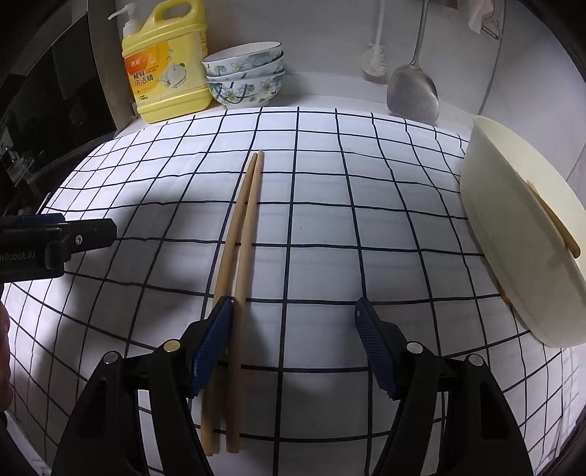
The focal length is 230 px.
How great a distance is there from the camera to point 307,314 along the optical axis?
0.121 meters

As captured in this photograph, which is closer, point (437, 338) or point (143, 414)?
point (143, 414)

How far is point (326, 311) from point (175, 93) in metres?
0.365

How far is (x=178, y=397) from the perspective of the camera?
49 mm

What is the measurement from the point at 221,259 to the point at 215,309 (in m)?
0.044

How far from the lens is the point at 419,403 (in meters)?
0.047

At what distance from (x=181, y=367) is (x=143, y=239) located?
126 mm

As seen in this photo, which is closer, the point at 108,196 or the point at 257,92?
the point at 108,196

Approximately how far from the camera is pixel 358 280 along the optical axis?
0.133 m

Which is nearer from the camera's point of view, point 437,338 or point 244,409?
point 244,409

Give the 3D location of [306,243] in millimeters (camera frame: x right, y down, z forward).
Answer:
(8, -4, 148)

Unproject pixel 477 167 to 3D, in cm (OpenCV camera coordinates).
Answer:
(15.5, -6.9, 13.3)

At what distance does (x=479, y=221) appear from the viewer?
0.139m

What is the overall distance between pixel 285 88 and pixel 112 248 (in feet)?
1.179

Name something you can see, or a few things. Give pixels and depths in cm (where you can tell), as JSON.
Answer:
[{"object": "white brush", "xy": [374, 62]}, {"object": "cream bowl", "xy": [513, 234]}, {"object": "metal spatula", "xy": [414, 92], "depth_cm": 24.1}, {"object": "yellow detergent bottle", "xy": [165, 77], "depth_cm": 22.2}, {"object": "checked cloth", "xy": [330, 227], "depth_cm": 15.6}]

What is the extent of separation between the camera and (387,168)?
0.656 feet

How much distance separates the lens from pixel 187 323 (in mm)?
114

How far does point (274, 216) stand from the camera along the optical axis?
161mm
